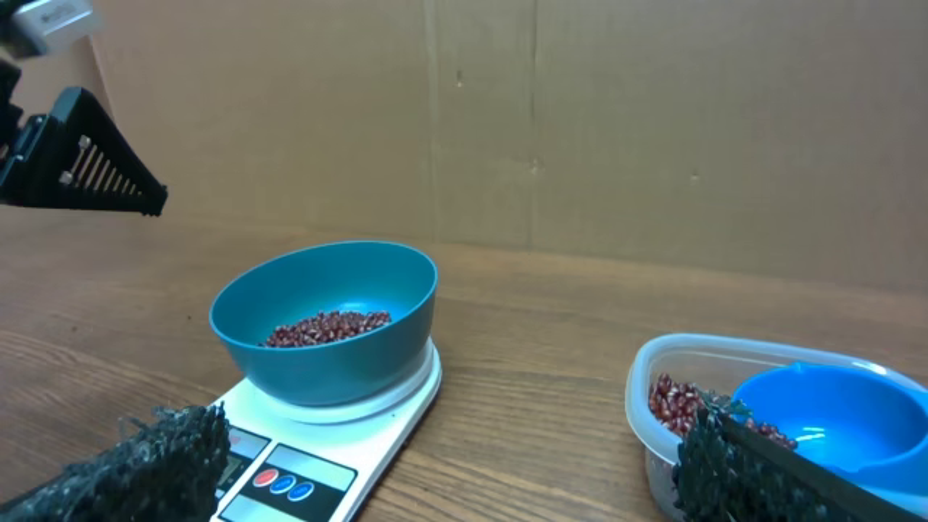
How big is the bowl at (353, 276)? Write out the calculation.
True size ≈ 13.5 cm
Edges: (227, 350), (433, 299)
Apparent size = √((433 - 227)² + (350 - 299)²) = 212 px
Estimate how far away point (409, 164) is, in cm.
68.3
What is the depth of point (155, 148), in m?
0.876
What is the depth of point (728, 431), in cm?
8.2
